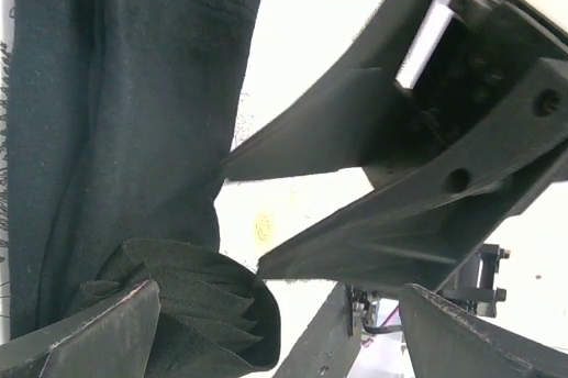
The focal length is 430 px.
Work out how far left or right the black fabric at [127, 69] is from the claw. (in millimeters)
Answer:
left: 51
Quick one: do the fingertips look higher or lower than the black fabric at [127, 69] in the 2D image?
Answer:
lower
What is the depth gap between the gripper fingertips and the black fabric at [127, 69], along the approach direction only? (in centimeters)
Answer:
5.4
